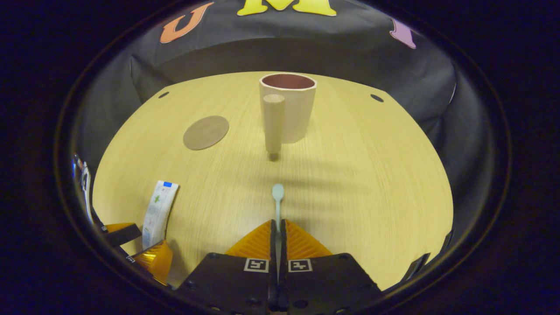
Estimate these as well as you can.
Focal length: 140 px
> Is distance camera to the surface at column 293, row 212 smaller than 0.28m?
Yes.
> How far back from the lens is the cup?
0.158m.
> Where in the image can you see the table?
column 372, row 175
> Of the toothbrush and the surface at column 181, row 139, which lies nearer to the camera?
The toothbrush.
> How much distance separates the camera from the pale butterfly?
No pale butterfly in view.
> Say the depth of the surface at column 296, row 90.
0.137m.
